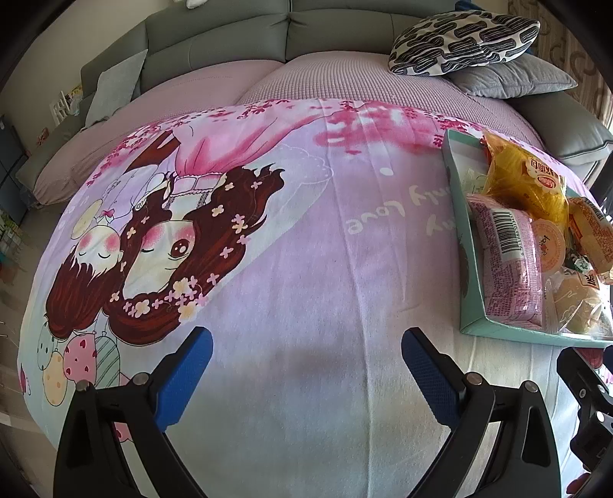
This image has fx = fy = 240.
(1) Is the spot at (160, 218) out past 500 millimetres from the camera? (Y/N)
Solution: N
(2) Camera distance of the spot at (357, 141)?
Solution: approx. 24.0 centimetres
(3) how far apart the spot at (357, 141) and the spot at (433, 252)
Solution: approx. 15.8 centimetres
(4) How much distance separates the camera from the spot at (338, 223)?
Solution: approx. 18.2 centimetres
